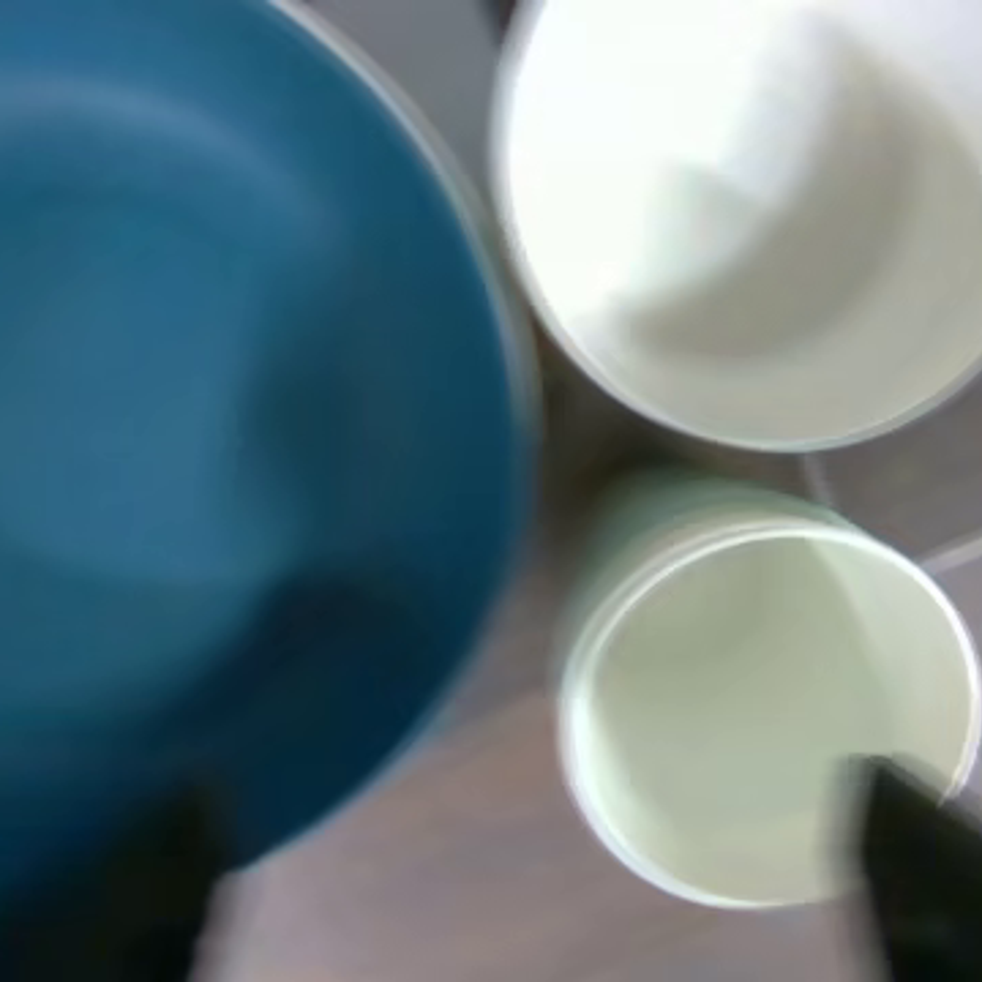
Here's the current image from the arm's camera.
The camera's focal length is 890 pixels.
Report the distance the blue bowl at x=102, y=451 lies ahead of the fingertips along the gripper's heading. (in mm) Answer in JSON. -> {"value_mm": 138}
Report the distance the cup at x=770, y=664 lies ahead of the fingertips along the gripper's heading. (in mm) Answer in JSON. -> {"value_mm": 126}
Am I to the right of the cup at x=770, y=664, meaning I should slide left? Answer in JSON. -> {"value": false}
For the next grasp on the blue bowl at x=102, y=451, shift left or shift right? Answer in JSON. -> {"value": "left"}
